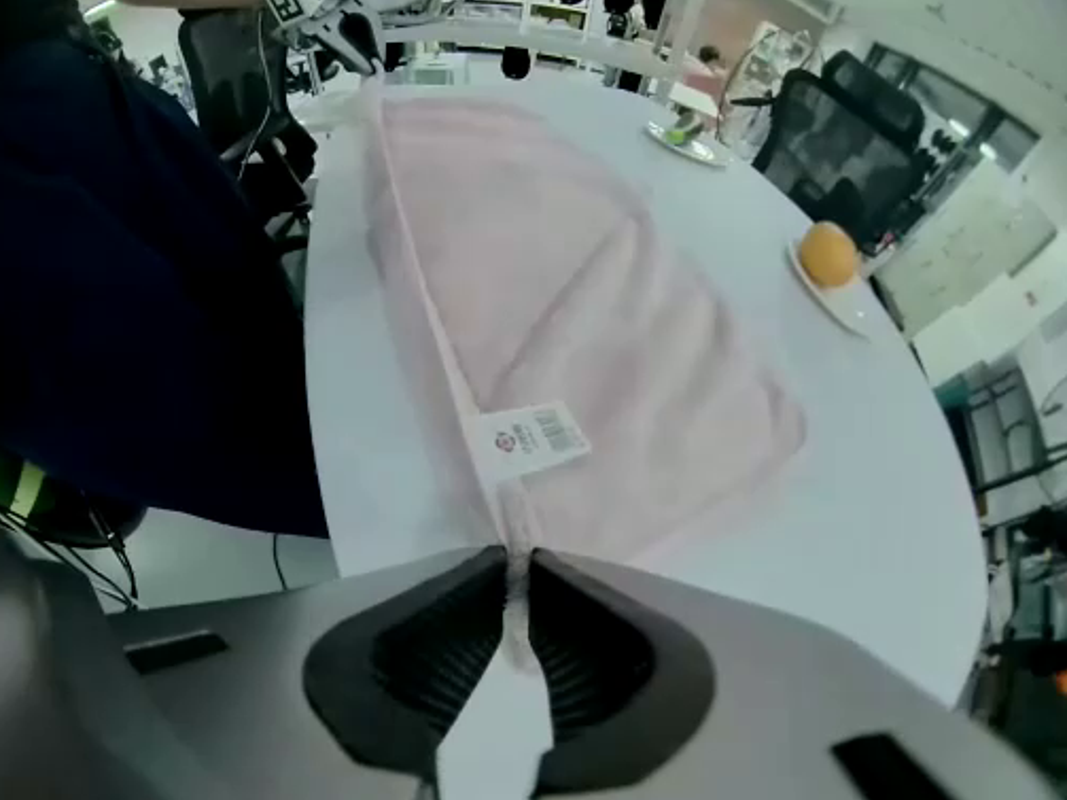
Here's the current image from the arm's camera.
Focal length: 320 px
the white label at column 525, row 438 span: 6 cm
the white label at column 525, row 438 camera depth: 18 cm
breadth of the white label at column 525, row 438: 4 cm
